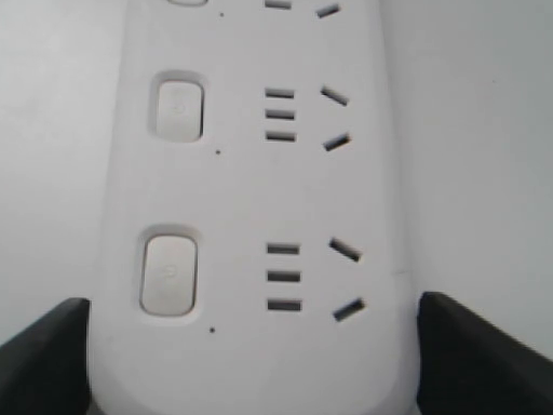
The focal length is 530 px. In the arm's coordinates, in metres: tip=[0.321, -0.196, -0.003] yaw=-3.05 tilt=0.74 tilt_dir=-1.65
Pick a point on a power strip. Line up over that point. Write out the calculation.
Power strip: at (251, 195)
Where the gripper would land: (256, 355)
Gap right in the picture ~ -0.004 m
Gap up in the picture ~ 0.034 m
Picture right, in the arm's axes = (cos(yaw), sin(yaw)) = (cos(-3.05), sin(-3.05)) = (-0.996, -0.091)
Picture up, in the arm's axes = (-sin(yaw), cos(yaw)) = (0.091, -0.996)
Move = gap right * picture right + gap up * picture up = -0.004 * (-0.996, -0.091) + 0.034 * (0.091, -0.996) = (0.007, -0.034) m
Target = tip + move = (0.321, -0.196) + (0.007, -0.034) = (0.328, -0.230) m
Distance to move = sqrt(0.007**2 + (-0.034)**2) = 0.035 m
Lined up before moving (within 0.02 m)? 0.035 >= 0.02, so no
